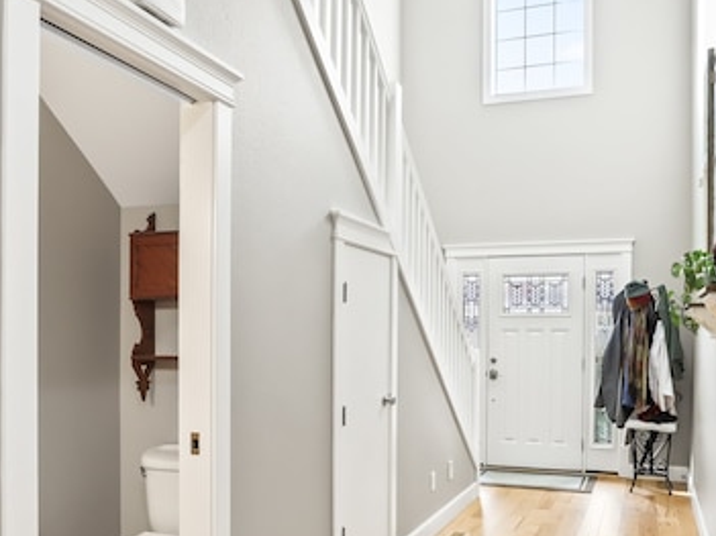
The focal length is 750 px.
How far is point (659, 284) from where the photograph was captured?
6384mm

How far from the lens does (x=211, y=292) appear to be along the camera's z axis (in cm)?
240

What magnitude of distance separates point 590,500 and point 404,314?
2.48m

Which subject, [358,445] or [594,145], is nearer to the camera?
[358,445]

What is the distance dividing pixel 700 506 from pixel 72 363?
155 inches

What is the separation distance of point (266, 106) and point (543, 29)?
16.6 ft

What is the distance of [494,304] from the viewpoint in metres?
6.88

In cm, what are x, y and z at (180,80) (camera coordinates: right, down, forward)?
(-53, -55, 230)

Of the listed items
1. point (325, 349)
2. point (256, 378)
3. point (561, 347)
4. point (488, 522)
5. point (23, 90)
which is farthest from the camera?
point (561, 347)

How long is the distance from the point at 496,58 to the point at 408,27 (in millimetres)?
972

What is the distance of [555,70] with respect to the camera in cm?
702

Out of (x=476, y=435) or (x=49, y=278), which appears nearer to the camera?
(x=49, y=278)

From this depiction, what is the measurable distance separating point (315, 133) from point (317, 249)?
1.59 feet

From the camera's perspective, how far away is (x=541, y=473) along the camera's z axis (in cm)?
656

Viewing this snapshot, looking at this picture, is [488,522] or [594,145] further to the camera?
[594,145]

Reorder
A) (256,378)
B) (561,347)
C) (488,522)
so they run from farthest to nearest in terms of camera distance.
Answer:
(561,347) → (488,522) → (256,378)

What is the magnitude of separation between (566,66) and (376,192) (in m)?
3.96

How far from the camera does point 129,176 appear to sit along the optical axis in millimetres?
3561

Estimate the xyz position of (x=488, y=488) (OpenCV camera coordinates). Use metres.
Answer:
(1.08, 1.83, 6.03)

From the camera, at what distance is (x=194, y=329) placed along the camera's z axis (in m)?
2.40

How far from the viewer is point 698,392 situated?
17.8ft

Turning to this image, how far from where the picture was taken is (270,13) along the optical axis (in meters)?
2.86

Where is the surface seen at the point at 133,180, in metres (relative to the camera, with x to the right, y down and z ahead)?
(-1.05, -0.40, 3.58)
